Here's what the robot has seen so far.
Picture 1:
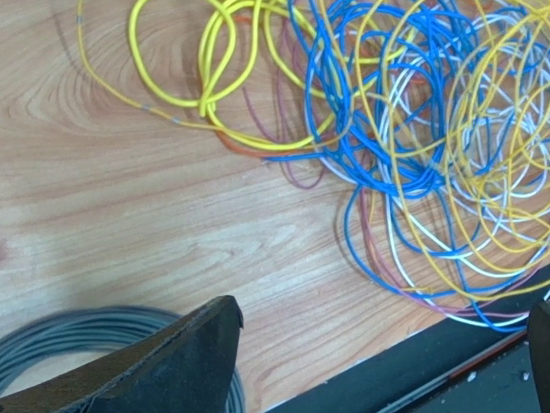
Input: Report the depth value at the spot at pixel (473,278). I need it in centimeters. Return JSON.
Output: {"estimate_cm": 32.0}
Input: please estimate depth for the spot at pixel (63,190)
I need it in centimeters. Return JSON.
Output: {"estimate_cm": 26.0}
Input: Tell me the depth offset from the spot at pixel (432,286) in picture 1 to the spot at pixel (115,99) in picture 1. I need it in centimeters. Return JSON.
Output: {"estimate_cm": -4.1}
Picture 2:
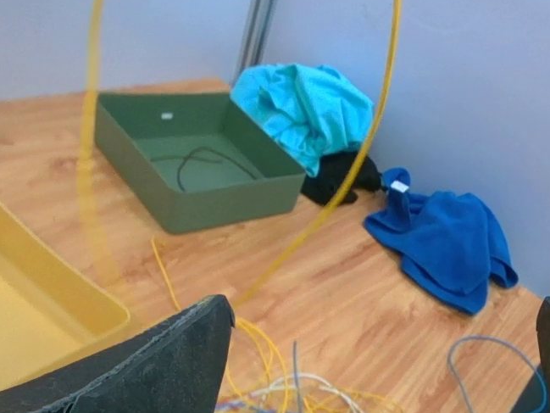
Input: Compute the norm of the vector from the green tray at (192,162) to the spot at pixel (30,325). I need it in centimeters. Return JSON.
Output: {"estimate_cm": 32.3}
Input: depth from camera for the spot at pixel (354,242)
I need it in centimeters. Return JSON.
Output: {"estimate_cm": 70.7}
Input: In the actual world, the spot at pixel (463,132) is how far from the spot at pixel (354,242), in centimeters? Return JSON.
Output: {"estimate_cm": 24.6}
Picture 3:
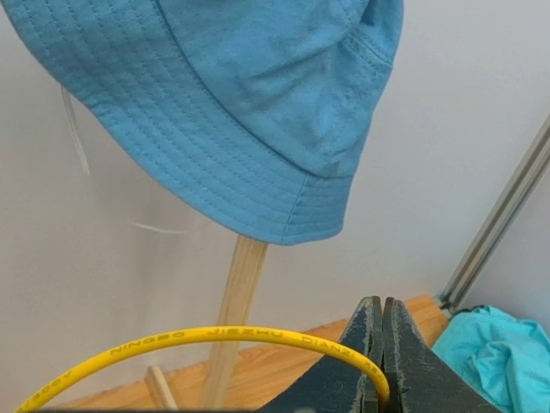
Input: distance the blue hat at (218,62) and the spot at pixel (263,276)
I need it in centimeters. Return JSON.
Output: {"estimate_cm": 44.5}
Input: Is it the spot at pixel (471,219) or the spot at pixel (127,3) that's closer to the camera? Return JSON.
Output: {"estimate": "spot at pixel (127,3)"}
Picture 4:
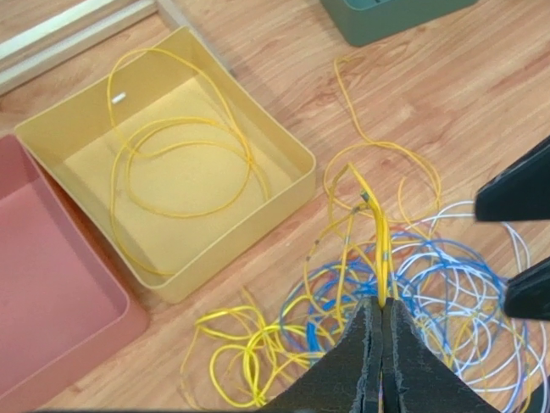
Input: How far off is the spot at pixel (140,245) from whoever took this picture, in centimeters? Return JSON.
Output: {"estimate_cm": 54.5}
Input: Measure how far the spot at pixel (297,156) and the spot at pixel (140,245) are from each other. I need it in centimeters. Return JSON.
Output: {"estimate_cm": 16.9}
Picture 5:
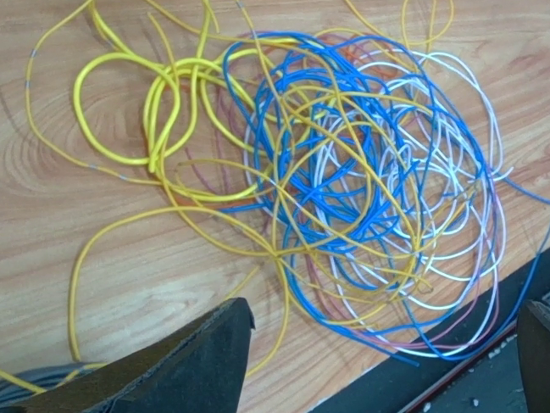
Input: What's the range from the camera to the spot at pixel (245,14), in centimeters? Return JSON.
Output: {"estimate_cm": 35.5}
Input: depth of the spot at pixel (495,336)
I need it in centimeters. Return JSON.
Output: {"estimate_cm": 37.8}
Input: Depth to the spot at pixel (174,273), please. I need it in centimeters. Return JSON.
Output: {"estimate_cm": 28.7}
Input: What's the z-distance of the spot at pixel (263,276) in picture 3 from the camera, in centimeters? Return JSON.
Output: {"estimate_cm": 68.9}
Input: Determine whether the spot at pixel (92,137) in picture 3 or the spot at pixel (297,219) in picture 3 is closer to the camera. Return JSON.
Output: {"estimate": "spot at pixel (297,219) in picture 3"}
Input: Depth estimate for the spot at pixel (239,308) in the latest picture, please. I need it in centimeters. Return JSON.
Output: {"estimate_cm": 14.1}
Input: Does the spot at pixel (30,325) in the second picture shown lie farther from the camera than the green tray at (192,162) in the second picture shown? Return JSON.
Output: {"estimate": false}
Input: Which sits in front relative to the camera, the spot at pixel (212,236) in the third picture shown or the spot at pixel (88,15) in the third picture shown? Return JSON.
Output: {"estimate": "spot at pixel (88,15) in the third picture shown"}
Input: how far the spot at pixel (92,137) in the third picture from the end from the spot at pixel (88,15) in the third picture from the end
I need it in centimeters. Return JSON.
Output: {"estimate_cm": 24.4}
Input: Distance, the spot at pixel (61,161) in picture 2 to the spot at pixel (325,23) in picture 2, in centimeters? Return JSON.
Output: {"estimate_cm": 45.7}
